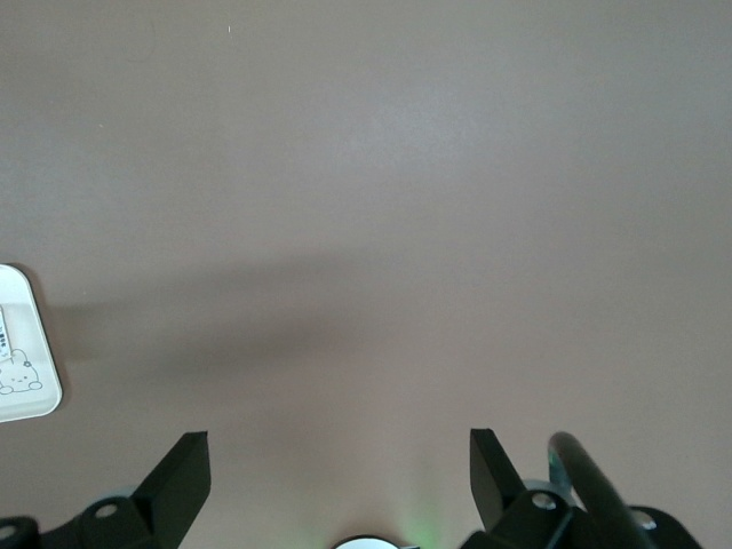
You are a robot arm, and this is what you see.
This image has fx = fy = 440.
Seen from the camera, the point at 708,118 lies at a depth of 58.7 centimeters.
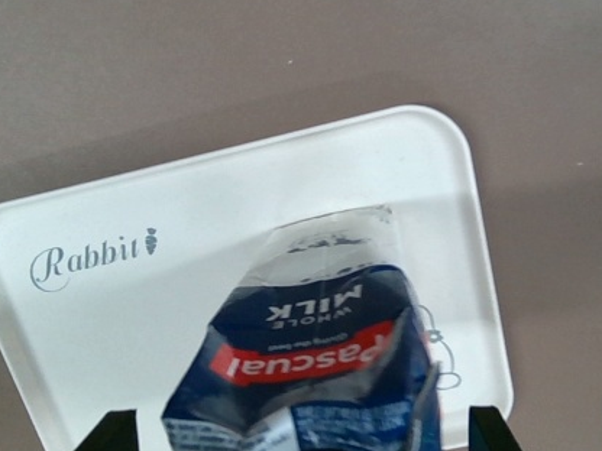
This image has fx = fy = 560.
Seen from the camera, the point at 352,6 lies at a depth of 29.6 centimeters.
